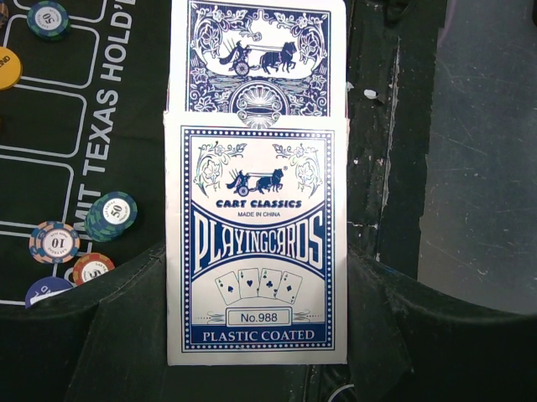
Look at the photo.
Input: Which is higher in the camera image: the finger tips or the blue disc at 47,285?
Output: the finger tips
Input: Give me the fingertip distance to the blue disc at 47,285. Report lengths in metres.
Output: 0.293 metres
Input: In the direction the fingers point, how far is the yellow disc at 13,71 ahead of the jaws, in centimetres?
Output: 24.9 centimetres
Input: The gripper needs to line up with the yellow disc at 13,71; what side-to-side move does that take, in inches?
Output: left: 10.4 inches
